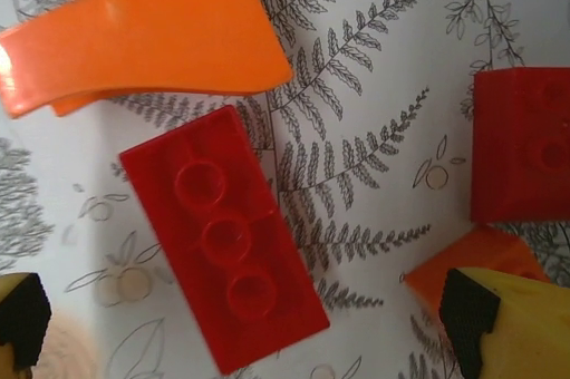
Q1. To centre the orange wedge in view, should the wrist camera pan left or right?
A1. left

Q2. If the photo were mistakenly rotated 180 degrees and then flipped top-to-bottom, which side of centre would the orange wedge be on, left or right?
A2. right

